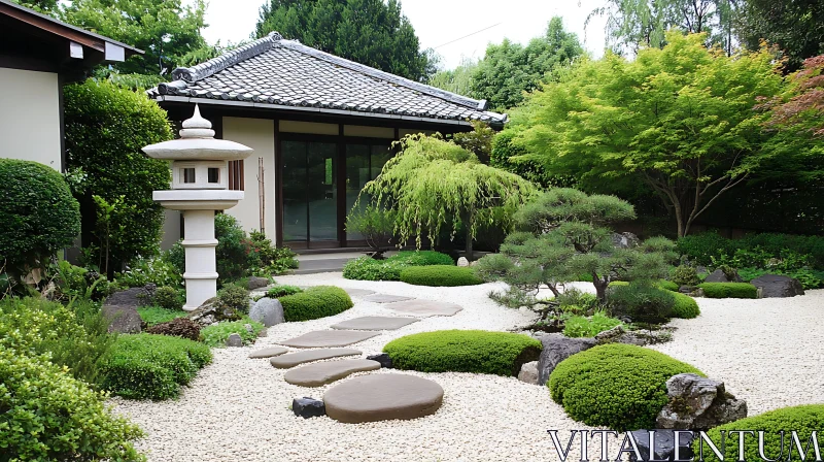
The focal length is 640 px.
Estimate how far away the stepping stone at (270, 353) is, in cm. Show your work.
Edge pixels: (248, 356), (288, 348)
Physical size ≈ 36.2 cm
Size in pixels = √((288 - 248)² + (356 - 348)²) = 41 px
Depth = focal length × physical size / size in pixels = 640 × 36.2 / 41 = 565.1 cm
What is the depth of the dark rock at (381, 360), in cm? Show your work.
Edge pixels: (365, 358), (392, 361)
Physical size ≈ 21.8 cm
Size in pixels = √((392 - 365)² + (361 - 358)²) = 27 px
Depth = focal length × physical size / size in pixels = 640 × 21.8 / 27 = 516.7 cm
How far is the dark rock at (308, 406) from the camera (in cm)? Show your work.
Edge pixels: (291, 409), (324, 404)
Physical size ≈ 20.8 cm
Size in pixels = √((324 - 291)² + (409 - 404)²) = 33 px
Depth = focal length × physical size / size in pixels = 640 × 20.8 / 33 = 403.4 cm
